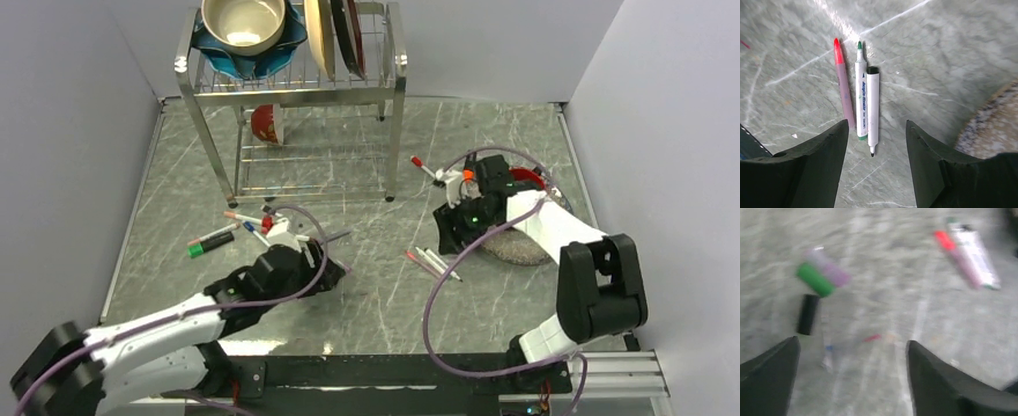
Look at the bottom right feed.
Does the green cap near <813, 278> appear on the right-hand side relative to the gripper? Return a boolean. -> false
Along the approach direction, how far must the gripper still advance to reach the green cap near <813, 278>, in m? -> The green cap near <813, 278> is 0.064 m ahead.
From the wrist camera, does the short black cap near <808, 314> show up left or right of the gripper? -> Left.
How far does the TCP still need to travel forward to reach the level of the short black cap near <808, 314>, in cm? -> Still 4.3 cm.
